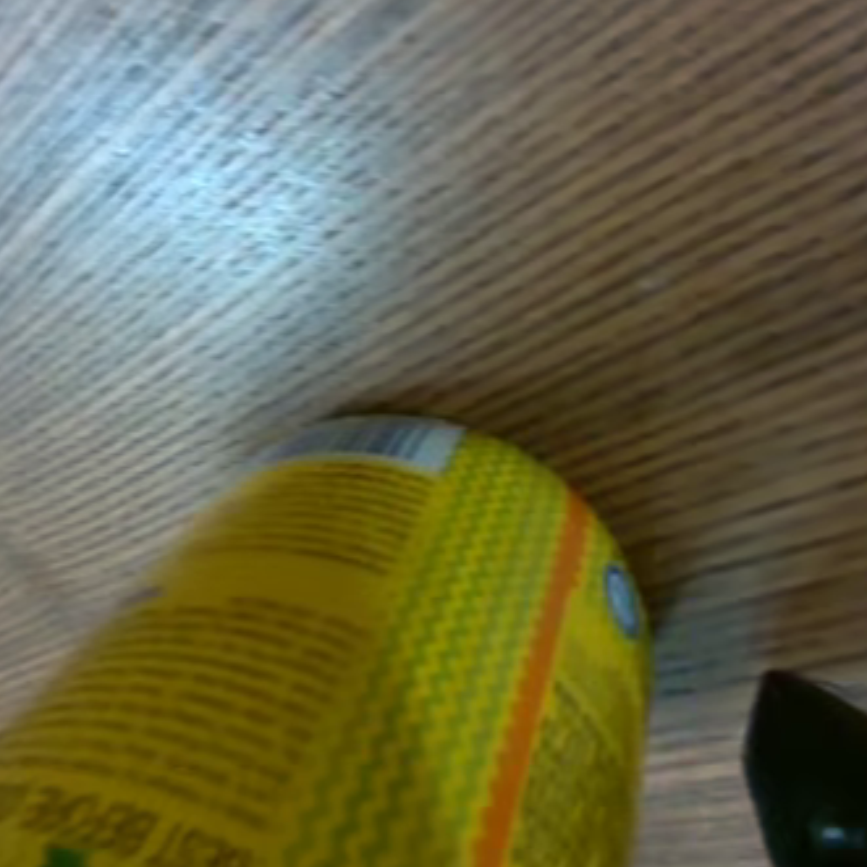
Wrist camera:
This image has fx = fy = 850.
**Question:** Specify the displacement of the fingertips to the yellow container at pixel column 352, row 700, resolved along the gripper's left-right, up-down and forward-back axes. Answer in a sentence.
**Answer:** The gripper-frame move from the fingertips to the yellow container is 0.0 centimetres to the right, 2.2 centimetres up and 2.2 centimetres back.

